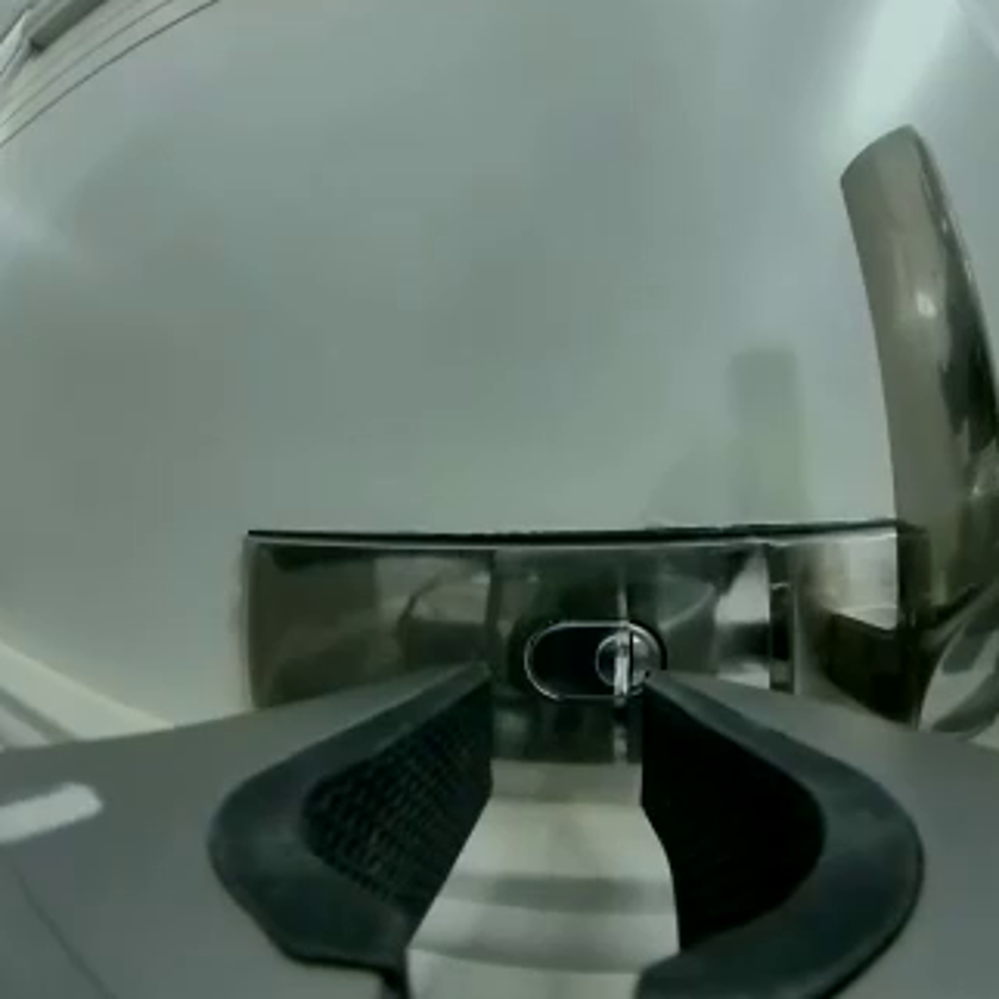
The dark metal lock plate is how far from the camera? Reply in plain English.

The estimated depth of the dark metal lock plate from the camera is 13.7 cm.

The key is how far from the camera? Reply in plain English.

The estimated depth of the key from the camera is 12.6 cm.

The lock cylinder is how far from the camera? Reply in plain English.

The estimated depth of the lock cylinder from the camera is 12.8 cm.

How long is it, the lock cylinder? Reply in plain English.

In the real world, the longest dimension of the lock cylinder is about 4.0 cm.

